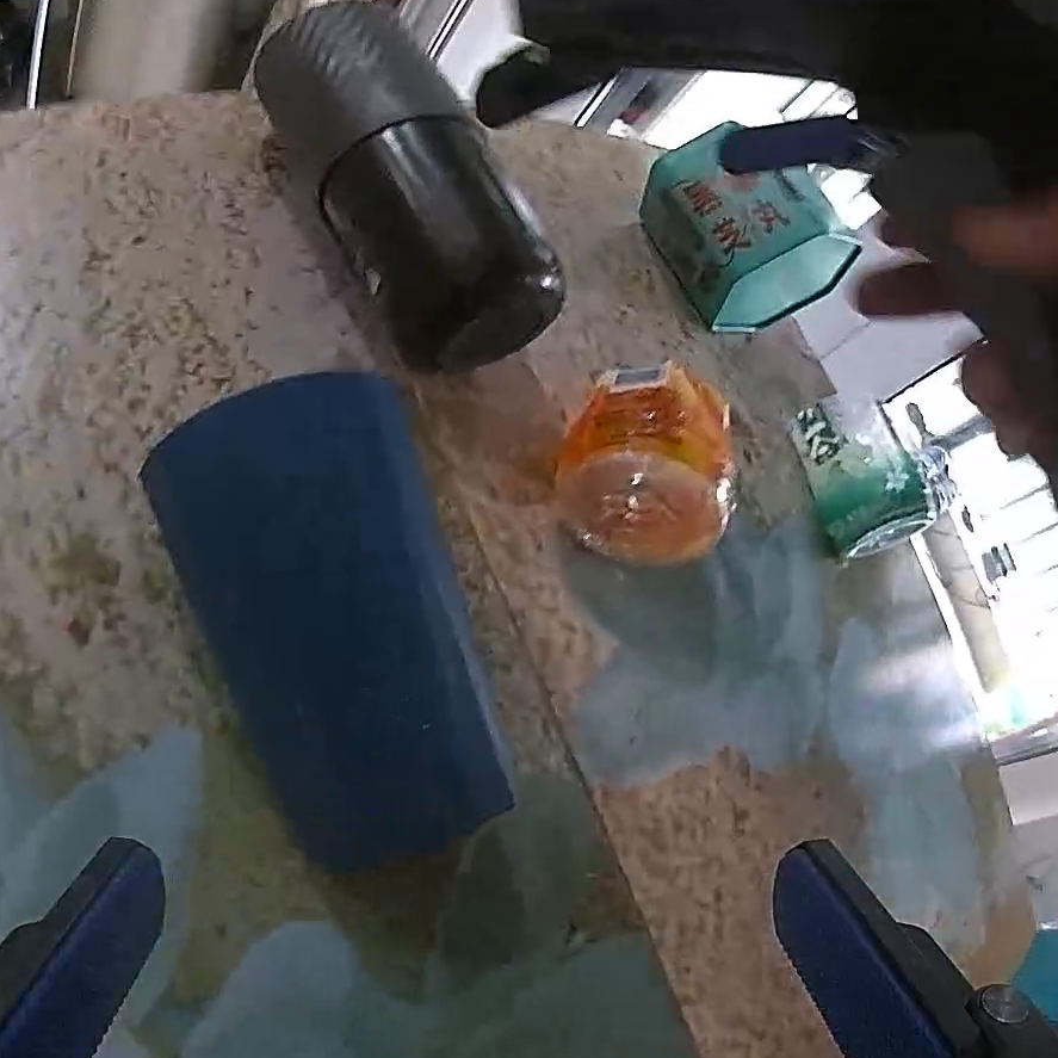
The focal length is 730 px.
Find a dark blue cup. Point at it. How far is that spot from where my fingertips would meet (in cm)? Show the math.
Where the fingertips would meet: pixel (478, 829), depth ≈ 13.1 cm
Dark blue cup: pixel (292, 502), depth ≈ 15.9 cm
Forward = object depth − fingertip depth = 15.9 − 13.1 = 2.8 cm
Right of the fingertips ≈ -4.2 cm
Down from the fingertips ≈ -6.5 cm
Total distance = √(forward² + right² + down²) = √(2.8² + (-4.2)² + (-6.5)²) = 8.2 cm
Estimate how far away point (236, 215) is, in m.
0.259
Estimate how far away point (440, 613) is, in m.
0.176
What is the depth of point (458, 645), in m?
0.180
